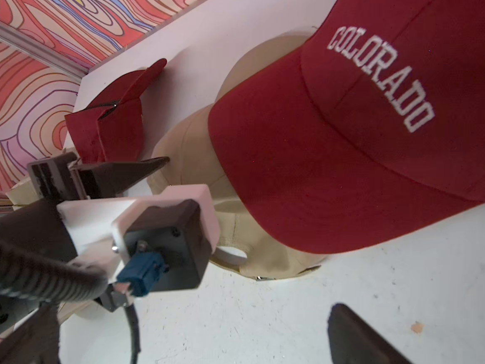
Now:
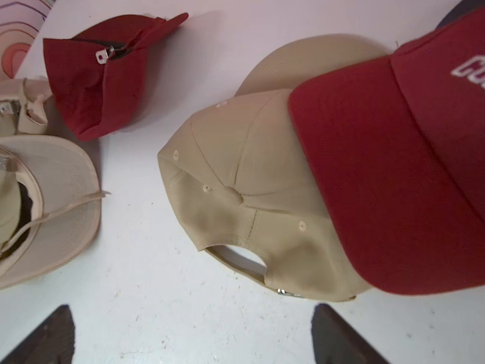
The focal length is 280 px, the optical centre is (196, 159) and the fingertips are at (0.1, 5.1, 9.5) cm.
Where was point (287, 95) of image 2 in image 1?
[212, 106]
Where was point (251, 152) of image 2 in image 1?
[187, 164]
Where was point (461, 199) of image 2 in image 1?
[360, 153]
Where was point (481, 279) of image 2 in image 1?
[414, 224]
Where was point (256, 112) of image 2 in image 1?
[186, 130]
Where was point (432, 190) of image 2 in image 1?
[335, 152]
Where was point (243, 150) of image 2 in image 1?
[180, 164]
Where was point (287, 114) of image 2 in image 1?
[207, 124]
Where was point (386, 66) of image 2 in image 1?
[297, 54]
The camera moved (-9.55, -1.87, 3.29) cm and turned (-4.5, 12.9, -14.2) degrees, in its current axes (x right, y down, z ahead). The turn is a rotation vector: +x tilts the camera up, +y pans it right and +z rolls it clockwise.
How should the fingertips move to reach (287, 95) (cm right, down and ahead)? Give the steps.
In image 1: (212, 106)
Lens distortion: small
Without the rotation = (212, 106) rotated by (4.5, -12.9, 14.2) degrees = (165, 80)
Disparity in x = 165 - 287 = -122 px
Pixels from centre = 165 - 196 = -31 px
Depth = (focal length · move right - pixels from centre · move ahead) / disparity = (280 · (-9.55) - (-31) · 3.29) / (-122) = (-2674 - (-101.99)) / (-122) = -2572.01 / (-122) = 21.1 cm
Right of the camera ≈ 6.9 cm
Down from the camera ≈ -4.5 cm
Offset = (right, down, depth) - fingertips = (6.9, -4.5, 21.1) - (0.1, 5.1, 9.5) = (6.8, -9.6, 11.6) cm
Would the fingertips close on that exact spot? no
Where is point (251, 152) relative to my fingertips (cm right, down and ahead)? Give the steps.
In image 1: (187, 164)
Lens distortion: small
Without the rotation = (187, 164) rotated by (4.5, -12.9, 14.2) degrees = (125, 131)
Disparity in x = 125 - 251 = -126 px
Pixels from centre = 125 - 196 = -71 px
Depth = (focal length · move right - pixels from centre · move ahead) / disparity = (280 · (-9.55) - (-71) · 3.29) / (-126) = (-2674 - (-233.59)) / (-126) = -2440.41 / (-126) = 19.4 cm
Right of the camera = (x - centre x) · depth / focal length = (251 - 196) · 19.4 / 280 = 3.8 cm
Down from the camera = (y - centre y) · depth / focal length = (152 - 159) · 19.4 / 280 = -0.5 cm
Offset = (right, down, depth) - fingertips = (3.8, -0.5, 19.4) - (0.1, 5.1, 9.5) = (3.7, -5.6, 9.9) cm
Would the fingertips close on that exact spot? no
